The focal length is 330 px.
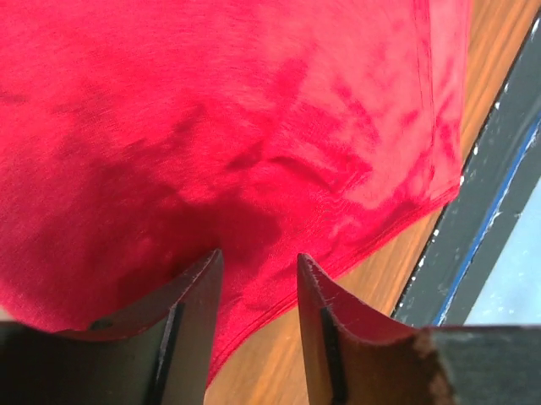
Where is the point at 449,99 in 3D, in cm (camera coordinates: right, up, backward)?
(10.8, 6.6, -20.3)

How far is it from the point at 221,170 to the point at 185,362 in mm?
78

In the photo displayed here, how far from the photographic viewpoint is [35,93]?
3.94 inches

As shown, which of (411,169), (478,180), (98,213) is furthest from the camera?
(478,180)

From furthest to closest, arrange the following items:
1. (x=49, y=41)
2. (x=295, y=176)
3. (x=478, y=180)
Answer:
(x=478, y=180) → (x=295, y=176) → (x=49, y=41)

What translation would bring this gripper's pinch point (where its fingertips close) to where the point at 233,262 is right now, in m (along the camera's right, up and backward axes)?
(-0.012, -0.003, -0.009)

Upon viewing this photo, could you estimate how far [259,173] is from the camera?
0.150 m

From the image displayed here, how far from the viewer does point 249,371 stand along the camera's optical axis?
0.629 feet

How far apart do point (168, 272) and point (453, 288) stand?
24.5cm

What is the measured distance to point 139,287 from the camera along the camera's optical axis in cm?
13.6

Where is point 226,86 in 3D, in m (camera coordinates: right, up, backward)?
(-0.020, 0.047, -0.130)

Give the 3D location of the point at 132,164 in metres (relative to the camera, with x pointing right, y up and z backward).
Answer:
(-0.053, 0.015, -0.121)

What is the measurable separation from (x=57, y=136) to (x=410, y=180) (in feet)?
0.615

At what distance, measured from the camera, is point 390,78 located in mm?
173

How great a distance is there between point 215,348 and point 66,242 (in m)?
0.091

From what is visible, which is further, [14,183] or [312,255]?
[312,255]

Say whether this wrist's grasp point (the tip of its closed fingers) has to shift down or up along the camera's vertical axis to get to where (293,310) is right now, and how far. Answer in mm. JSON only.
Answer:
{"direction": "down", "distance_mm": 37}

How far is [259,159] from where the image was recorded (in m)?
0.148

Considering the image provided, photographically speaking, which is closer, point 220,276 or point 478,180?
point 220,276

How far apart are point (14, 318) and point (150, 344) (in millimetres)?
87

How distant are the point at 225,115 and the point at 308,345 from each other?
0.091 metres

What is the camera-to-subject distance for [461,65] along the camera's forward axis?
19.9 cm

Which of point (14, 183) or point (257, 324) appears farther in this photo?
point (257, 324)

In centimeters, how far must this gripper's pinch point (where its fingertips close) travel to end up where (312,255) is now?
4.5

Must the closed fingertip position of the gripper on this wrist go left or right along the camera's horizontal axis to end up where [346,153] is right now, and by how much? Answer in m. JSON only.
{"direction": "right", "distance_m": 0.045}

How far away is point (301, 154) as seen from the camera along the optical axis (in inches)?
6.26

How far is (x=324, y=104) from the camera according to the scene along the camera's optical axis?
0.157 m
